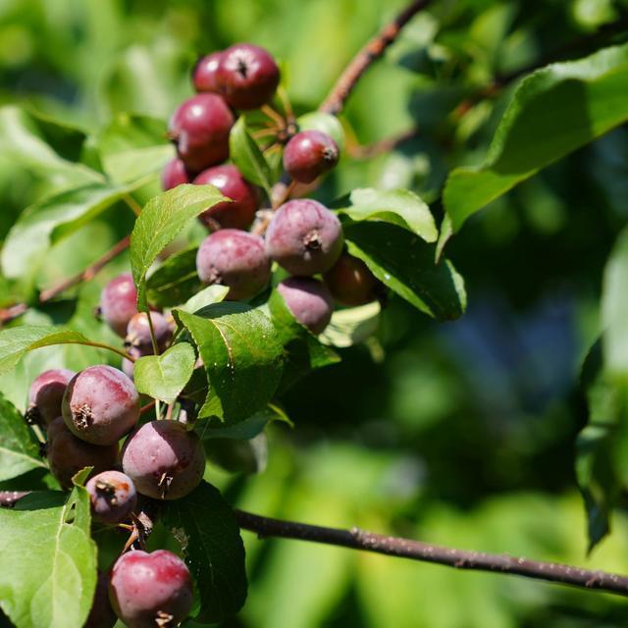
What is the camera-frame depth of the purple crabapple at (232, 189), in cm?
76.6
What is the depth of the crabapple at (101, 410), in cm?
70.2
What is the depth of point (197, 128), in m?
0.79
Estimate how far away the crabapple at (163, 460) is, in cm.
69.8
